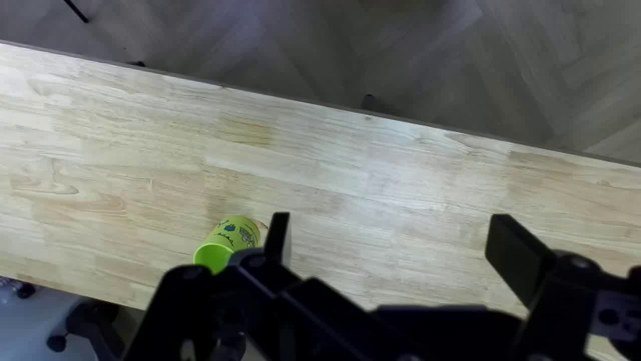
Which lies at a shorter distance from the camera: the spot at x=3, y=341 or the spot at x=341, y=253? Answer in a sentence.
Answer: Out of the spot at x=3, y=341 and the spot at x=341, y=253, closest to the camera is the spot at x=341, y=253.
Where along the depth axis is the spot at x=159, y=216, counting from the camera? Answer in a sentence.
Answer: The spot at x=159, y=216 has a depth from the camera of 69.6 cm.
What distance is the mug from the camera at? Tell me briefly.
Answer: The depth of the mug is 60.9 cm.
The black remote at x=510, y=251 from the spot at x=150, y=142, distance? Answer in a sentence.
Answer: I don't see the black remote anywhere in the frame.
